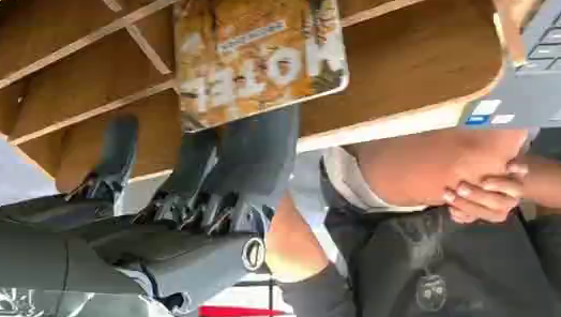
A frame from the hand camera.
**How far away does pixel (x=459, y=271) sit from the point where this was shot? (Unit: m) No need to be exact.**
Looks like 0.75 meters.

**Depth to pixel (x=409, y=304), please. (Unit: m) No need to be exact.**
Estimated at 0.74 meters.

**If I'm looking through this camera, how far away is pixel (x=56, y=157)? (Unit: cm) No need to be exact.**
It's 22 centimeters away.

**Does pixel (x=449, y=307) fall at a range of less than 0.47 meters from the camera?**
no

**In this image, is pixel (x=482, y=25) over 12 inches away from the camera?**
no

